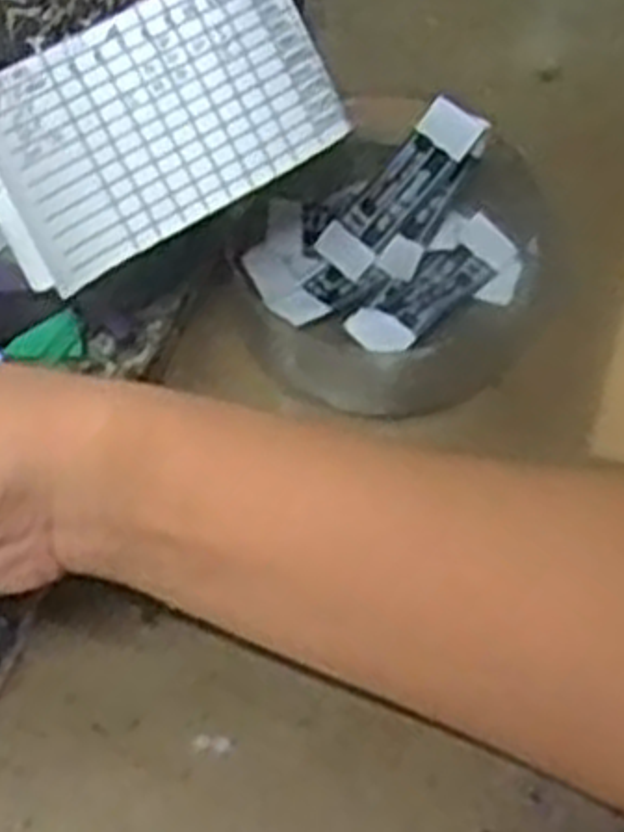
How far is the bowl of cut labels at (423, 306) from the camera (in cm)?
43.5
